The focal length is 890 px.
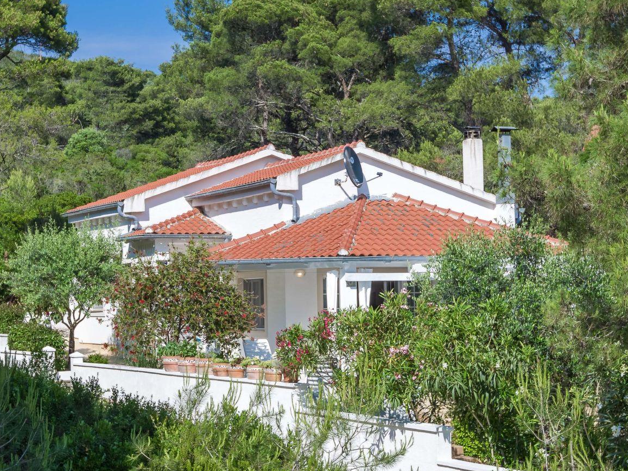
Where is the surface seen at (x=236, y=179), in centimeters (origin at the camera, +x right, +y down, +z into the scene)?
(-261, -187, 2987)

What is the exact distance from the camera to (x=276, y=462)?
401 inches

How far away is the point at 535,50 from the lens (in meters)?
39.6

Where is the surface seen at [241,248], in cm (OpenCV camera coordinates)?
(-192, 35, 2364)

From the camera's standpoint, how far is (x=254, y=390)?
14.5m

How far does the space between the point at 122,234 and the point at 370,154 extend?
851cm

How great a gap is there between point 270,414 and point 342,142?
1222 inches

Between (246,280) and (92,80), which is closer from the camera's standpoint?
(246,280)

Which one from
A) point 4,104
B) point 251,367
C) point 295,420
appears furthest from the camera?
point 4,104

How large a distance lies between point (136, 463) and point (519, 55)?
3386 centimetres

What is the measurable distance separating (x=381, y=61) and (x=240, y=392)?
1239 inches

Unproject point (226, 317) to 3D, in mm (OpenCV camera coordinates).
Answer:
(-1874, 1743, 19071)

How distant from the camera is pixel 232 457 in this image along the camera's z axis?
982 cm

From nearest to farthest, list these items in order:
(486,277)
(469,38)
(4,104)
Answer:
(486,277) < (4,104) < (469,38)

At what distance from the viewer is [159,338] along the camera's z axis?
18948 mm

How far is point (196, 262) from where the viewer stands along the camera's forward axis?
19214mm

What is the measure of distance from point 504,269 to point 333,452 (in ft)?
13.7

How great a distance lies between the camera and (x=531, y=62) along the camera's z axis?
3951cm

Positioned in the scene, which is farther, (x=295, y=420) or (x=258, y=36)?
(x=258, y=36)

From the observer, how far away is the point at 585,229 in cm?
1007

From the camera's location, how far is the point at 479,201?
83.8 feet

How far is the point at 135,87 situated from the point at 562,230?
172ft

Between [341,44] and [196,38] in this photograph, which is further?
[196,38]
